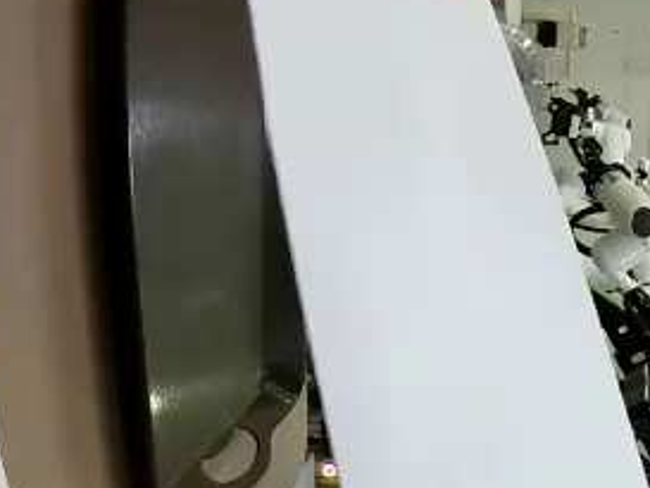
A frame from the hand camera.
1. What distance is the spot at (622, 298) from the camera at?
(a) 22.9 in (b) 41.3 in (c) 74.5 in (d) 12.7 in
a
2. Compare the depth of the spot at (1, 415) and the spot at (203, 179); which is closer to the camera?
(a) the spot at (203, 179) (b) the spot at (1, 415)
b
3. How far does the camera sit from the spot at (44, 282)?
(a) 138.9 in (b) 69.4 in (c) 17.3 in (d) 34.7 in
c
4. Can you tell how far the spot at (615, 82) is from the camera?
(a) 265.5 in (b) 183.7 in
b
